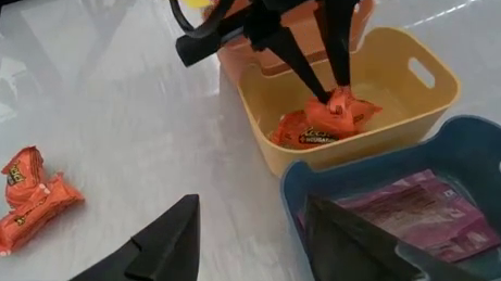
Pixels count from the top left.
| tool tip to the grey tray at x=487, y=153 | 21.4 centimeters |
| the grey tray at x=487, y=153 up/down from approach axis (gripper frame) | 2.9 centimeters down |
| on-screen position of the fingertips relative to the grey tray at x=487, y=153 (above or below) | below |
